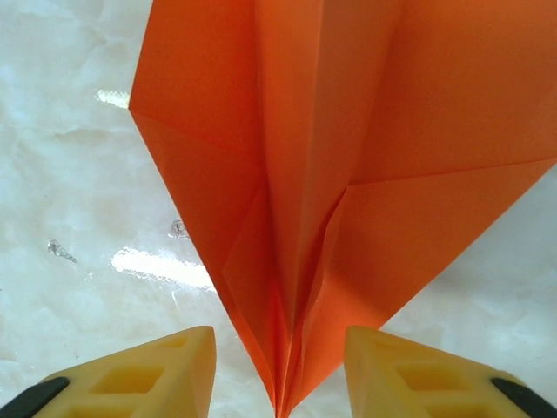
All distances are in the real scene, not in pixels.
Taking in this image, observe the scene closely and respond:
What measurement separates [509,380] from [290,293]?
48mm

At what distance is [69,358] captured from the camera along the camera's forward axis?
145 mm

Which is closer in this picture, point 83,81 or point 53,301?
point 83,81

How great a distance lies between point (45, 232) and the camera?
13.0 cm

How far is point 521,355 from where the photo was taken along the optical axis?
0.389ft

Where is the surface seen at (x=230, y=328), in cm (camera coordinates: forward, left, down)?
(13.1, 1.9, 4.4)

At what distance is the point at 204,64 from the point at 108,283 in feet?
0.315

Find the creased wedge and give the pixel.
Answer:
(331, 157)

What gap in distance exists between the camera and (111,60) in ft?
0.362

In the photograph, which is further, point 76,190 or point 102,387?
point 76,190

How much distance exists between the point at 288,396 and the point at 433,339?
0.188 feet

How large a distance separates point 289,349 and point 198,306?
0.161 ft

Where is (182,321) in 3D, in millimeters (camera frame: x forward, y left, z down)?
(132, 37, 42)

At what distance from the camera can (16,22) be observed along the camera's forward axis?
0.111m

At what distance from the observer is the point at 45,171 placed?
124mm

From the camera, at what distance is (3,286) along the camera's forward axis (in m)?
0.139

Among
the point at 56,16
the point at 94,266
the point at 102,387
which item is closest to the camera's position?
the point at 102,387

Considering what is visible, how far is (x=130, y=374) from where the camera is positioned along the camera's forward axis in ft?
0.231
